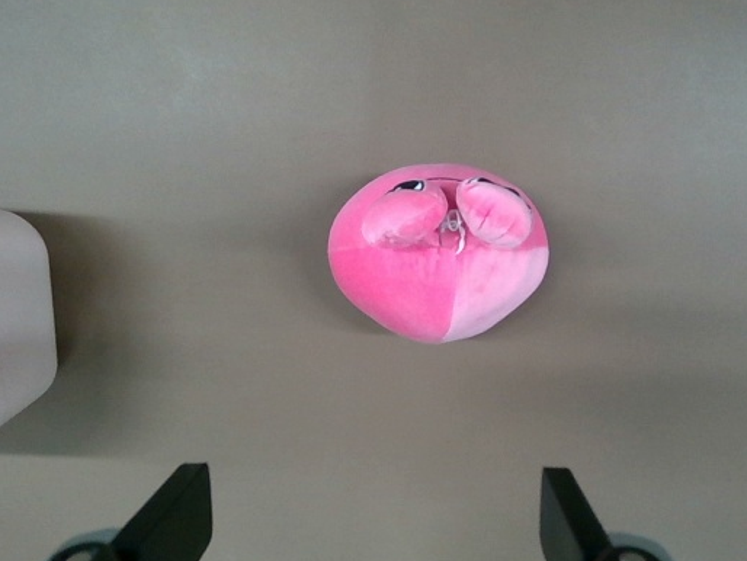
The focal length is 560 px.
- the move, not forward, that aims the claw at the toy at (439, 253)?
- 2.7 centimetres right / 4.9 centimetres up
- Please estimate how far the toy at (439, 253) lies ahead of the gripper tips along its pointing axis.
- 23.5 centimetres
